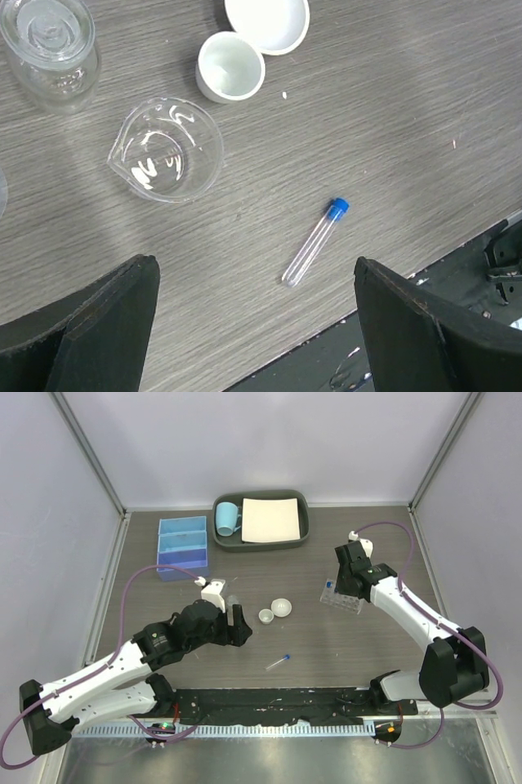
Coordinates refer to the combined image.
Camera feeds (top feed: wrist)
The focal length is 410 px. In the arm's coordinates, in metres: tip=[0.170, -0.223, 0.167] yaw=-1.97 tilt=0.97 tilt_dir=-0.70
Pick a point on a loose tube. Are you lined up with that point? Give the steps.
Loose tube: at (313, 243)
Spot straight below the gripper: (171, 248)
Error right in the image ~ 0.114 m
Error up in the image ~ 0.003 m
Image right, in the arm's axes = (cos(yaw), sin(yaw)) = (cos(-1.97), sin(-1.97)) = (-0.389, -0.921)
Image up, in the arm's axes = (-sin(yaw), cos(yaw)) = (0.921, -0.389)
Move = error right * image right + error up * image up = 0.114 * (-0.389, -0.921) + 0.003 * (0.921, -0.389) = (-0.042, -0.106) m
New position = tip + move = (0.170, -0.223) + (-0.042, -0.106) = (0.128, -0.329) m
Distance to move = sqrt((-0.042)**2 + (-0.106)**2) = 0.114 m
Lined up (within 0.02 m)? 0.114 >= 0.02, so no
